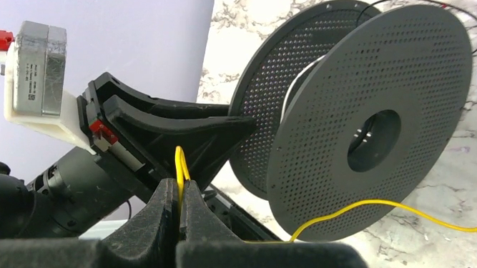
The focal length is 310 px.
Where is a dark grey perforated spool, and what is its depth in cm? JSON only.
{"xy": [392, 73], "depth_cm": 20.0}
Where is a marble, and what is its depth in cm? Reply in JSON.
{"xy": [430, 262], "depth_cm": 28.9}
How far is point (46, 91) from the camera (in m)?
0.16
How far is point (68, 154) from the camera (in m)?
0.23
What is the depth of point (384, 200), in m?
0.25
